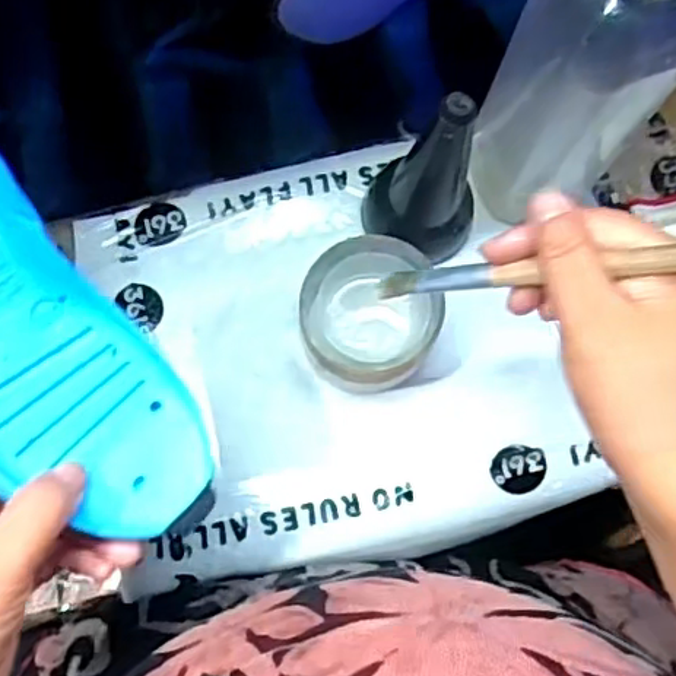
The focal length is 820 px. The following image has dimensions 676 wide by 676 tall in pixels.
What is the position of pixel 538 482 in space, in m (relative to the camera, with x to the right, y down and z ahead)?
(0.119, 0.086, 0.497)

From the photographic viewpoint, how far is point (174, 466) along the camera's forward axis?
0.36 metres

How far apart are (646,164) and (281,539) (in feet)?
1.12

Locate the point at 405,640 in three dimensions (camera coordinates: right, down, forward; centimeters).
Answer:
(2.6, 11.8, 32.2)

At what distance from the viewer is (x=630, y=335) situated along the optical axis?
1.042ft

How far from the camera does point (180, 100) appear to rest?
0.61 meters

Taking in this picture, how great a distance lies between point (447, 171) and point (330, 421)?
164 mm

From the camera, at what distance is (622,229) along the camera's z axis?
1.076 feet

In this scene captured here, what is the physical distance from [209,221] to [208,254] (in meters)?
0.02

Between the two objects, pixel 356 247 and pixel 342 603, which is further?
pixel 356 247

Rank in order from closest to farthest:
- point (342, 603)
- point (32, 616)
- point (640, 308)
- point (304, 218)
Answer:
1. point (640, 308)
2. point (342, 603)
3. point (32, 616)
4. point (304, 218)

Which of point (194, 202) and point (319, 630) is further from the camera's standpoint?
point (194, 202)

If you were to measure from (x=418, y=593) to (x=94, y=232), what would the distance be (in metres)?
0.31

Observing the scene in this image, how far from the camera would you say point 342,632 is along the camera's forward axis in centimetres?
33.1

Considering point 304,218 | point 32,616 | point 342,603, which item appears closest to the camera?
point 342,603

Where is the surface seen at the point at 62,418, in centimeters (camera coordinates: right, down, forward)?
(-11.8, 3.4, 34.6)

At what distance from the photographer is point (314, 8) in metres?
0.56

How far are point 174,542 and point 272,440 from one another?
8.3cm

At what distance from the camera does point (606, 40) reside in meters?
0.36

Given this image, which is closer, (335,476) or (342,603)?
(342,603)

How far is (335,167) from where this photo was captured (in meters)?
0.54

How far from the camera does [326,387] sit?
0.51 meters

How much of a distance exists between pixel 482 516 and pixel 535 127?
225 millimetres
